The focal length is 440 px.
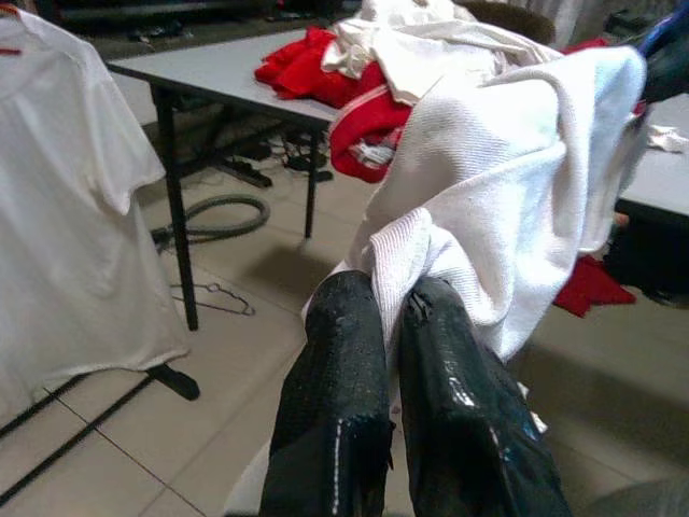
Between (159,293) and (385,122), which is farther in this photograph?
(159,293)

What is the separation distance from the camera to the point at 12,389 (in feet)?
3.171

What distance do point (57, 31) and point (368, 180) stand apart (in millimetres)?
492

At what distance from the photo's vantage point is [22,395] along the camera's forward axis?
988 mm

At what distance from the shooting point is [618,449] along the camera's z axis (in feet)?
3.379

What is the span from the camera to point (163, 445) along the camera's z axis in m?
0.937

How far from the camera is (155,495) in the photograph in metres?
0.863

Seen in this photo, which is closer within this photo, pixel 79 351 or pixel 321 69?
pixel 321 69

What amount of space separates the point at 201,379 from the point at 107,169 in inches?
22.54

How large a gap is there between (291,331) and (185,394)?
0.324m

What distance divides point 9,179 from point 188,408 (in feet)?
1.943

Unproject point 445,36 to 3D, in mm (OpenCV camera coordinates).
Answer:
(146, -344, 673)

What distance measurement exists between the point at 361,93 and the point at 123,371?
0.888 meters

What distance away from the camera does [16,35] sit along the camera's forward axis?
61.3 cm

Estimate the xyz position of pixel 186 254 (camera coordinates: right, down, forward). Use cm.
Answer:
(-39.5, -1.0, 105.4)

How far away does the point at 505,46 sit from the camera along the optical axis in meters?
0.655

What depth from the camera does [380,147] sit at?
0.582 m

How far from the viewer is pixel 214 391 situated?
105.2cm

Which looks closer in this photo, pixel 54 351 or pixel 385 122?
pixel 385 122

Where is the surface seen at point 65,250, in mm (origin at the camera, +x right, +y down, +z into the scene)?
(-543, -17, 827)

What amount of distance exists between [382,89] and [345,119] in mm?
67
